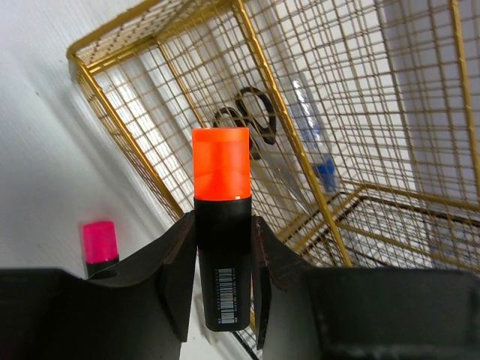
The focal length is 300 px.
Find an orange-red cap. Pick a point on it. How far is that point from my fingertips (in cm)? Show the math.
Where the fingertips would meet: at (223, 216), depth ≈ 14.9 cm
Orange-red cap: at (220, 148), depth ≈ 12.7 cm
Forward = object depth − fingertip depth = 12.7 − 14.9 = -2.2 cm
Right of the fingertips ≈ 0.0 cm
Down from the fingertips ≈ -3.2 cm
Straight-line distance = √(forward² + right² + down²) = √((-2.2)² + 0.0² + (-3.2)²) = 3.9 cm
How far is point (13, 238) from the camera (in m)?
0.238
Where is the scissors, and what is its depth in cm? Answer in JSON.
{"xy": [264, 134], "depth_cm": 28.0}
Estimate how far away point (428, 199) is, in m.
0.295
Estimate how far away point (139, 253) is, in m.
0.089
